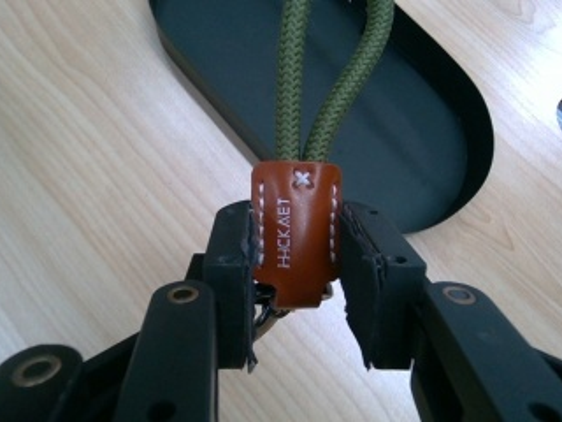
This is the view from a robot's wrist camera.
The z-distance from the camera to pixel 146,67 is 288 mm.
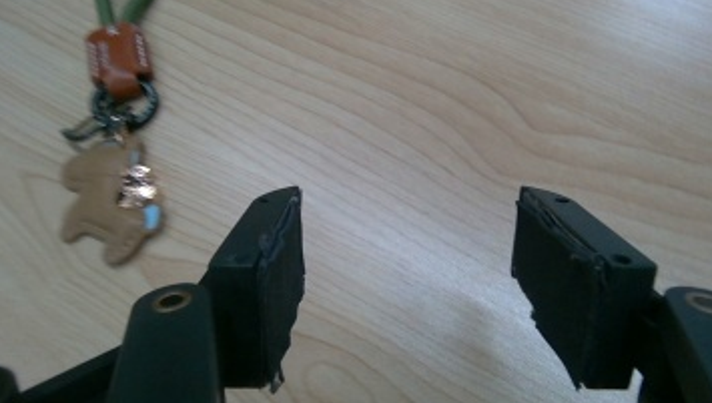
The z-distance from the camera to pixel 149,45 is 215 mm.
